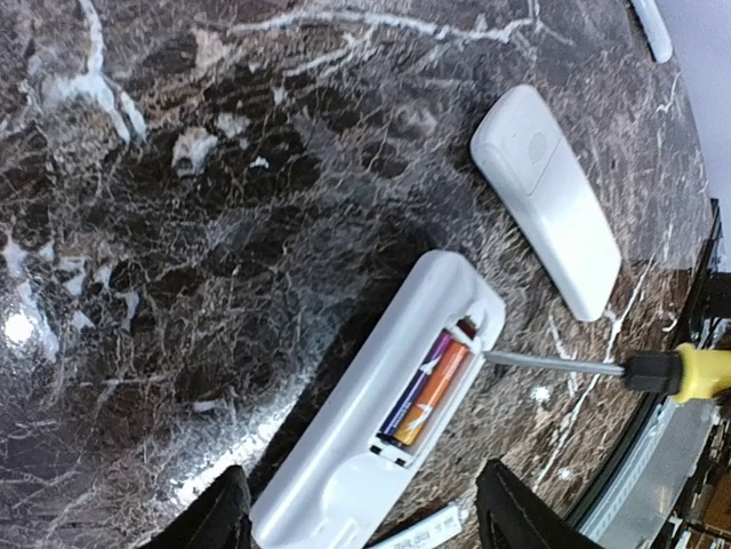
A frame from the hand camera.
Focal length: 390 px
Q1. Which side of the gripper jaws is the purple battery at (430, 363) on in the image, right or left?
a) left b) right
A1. b)

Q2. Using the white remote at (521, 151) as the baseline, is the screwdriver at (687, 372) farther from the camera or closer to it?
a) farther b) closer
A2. b)

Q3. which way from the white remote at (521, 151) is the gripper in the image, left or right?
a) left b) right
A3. a)

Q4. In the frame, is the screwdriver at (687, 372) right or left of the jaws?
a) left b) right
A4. b)

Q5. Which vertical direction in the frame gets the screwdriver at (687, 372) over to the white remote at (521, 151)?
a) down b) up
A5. b)

